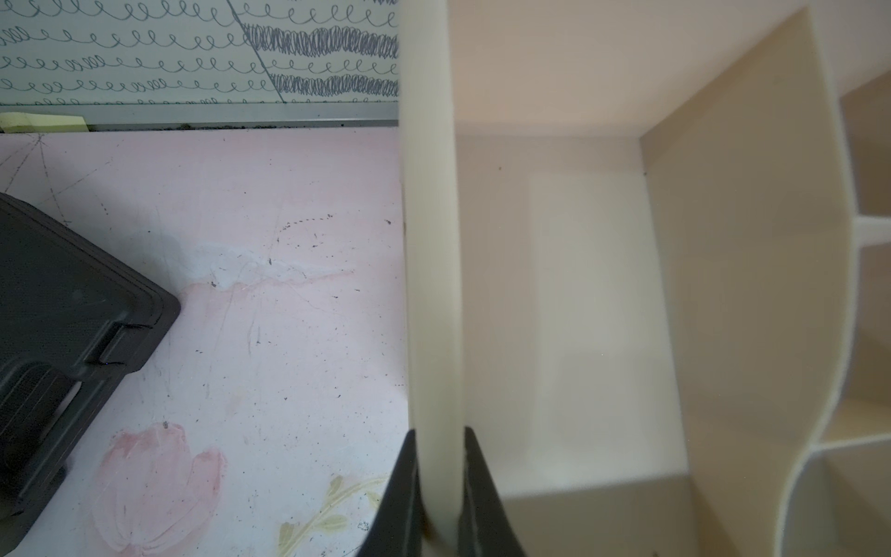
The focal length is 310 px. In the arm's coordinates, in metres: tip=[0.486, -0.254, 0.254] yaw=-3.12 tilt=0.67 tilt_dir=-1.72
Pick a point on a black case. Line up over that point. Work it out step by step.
Black case: pixel (88, 318)
Where the gripper would land: (439, 447)
Offset right in the image ≈ -0.248 m
Offset up in the image ≈ 0.045 m
Image right, in the arm's axes = (cos(yaw), sin(yaw)) = (cos(-3.12), sin(-3.12)) = (-1.000, -0.022)
Image up, in the arm's axes = (-sin(yaw), cos(yaw)) = (0.022, -1.000)
Move = offset right · image right + offset up · image up = -0.248 · (-1.000, -0.022) + 0.045 · (0.022, -1.000) = (0.249, -0.040) m
New position = tip + move = (0.486, -0.254) + (0.249, -0.040) = (0.735, -0.294) m
Distance to move = √(0.249² + (-0.040)²) = 0.252 m
Lined up already (within 0.02 m)? 0.252 ≥ 0.02, so no
